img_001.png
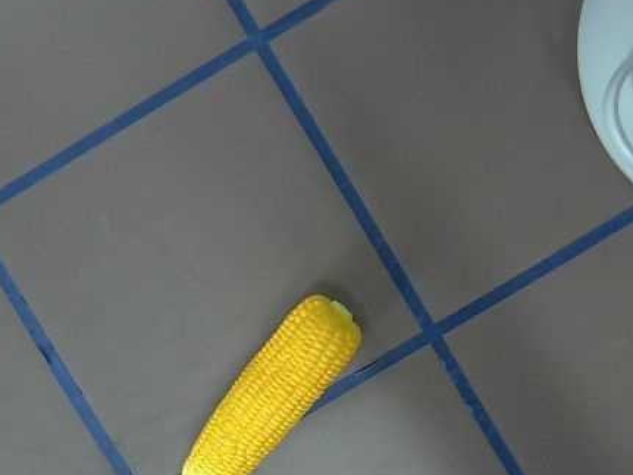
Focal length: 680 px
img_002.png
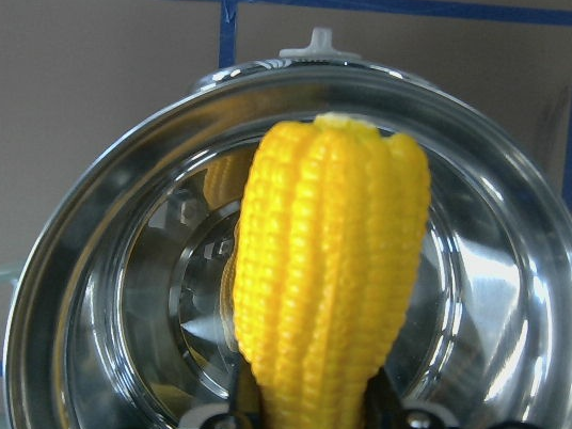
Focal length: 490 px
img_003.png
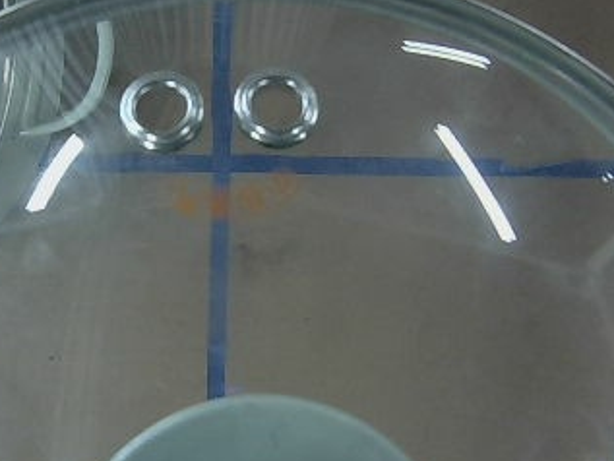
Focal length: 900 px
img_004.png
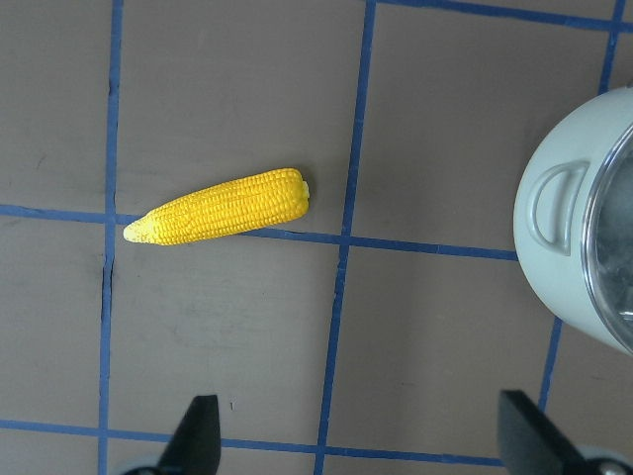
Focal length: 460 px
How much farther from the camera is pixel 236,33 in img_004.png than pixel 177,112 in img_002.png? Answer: 26.2 cm.
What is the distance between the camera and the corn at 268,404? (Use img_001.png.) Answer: About 43.3 cm.
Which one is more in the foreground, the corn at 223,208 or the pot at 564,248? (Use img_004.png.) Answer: The pot.
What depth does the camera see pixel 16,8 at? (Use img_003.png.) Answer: About 20.2 cm.
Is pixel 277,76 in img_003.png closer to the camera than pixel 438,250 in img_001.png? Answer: Yes.
